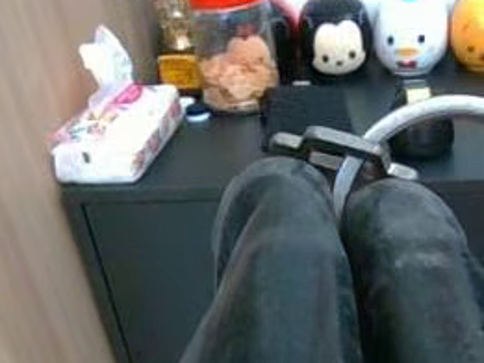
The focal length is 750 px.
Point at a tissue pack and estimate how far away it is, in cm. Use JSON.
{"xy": [115, 128], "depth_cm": 80.9}
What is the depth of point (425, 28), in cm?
95.7
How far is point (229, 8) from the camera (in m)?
0.895
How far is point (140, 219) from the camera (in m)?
0.825
